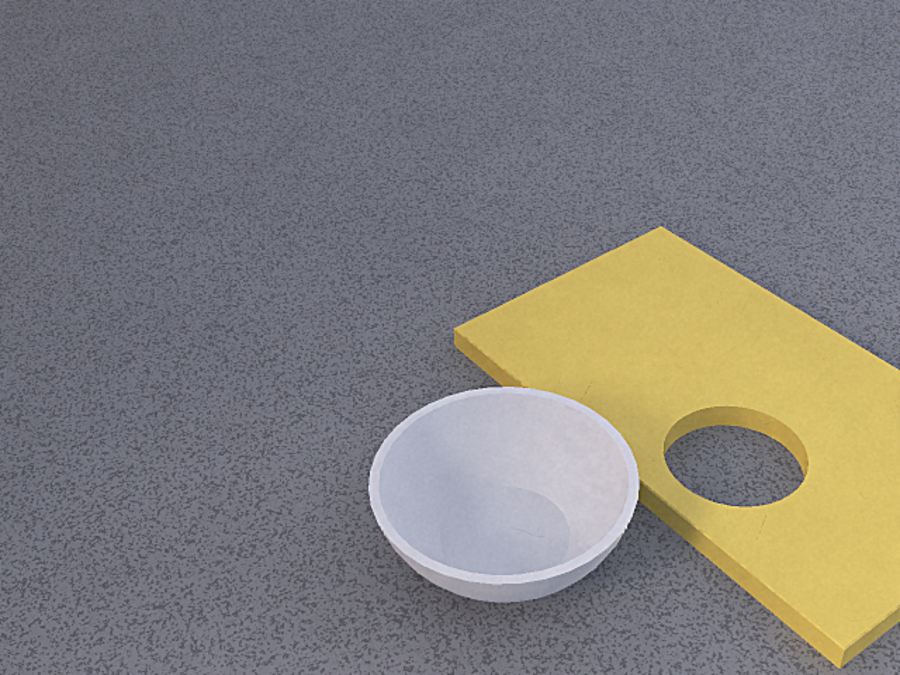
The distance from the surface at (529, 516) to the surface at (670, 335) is 98 mm.
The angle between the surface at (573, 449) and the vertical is 29 degrees.
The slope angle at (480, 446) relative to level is 56 degrees.
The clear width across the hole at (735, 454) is 46 mm.
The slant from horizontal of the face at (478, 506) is 0 degrees.
